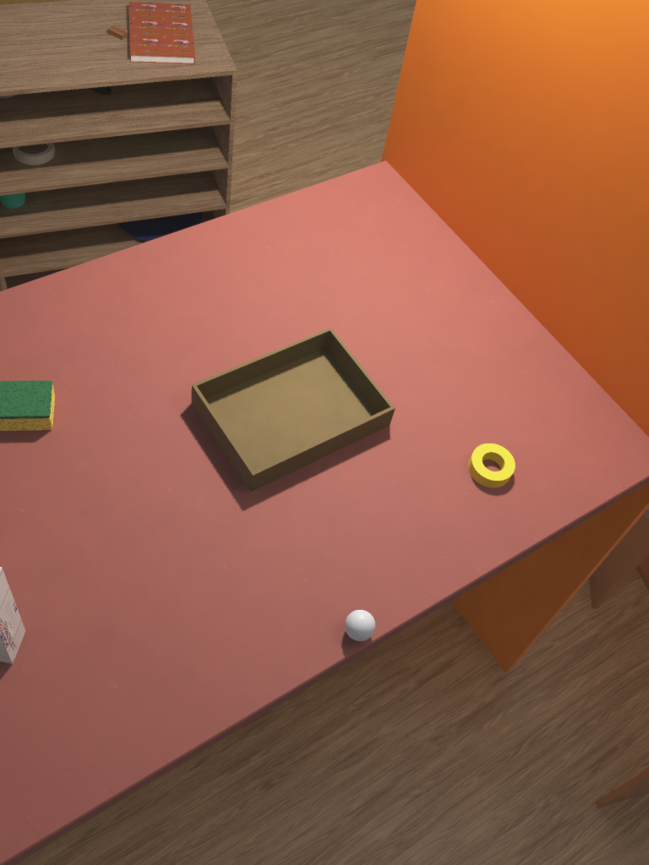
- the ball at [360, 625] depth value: 1.07 m.
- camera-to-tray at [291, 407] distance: 1.27 m.
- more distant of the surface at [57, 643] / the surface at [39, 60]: The surface at [39, 60].
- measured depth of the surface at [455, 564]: 1.17 m.
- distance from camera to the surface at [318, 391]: 1.29 m.
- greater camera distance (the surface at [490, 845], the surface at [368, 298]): The surface at [490, 845].
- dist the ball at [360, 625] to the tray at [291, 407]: 0.35 m.
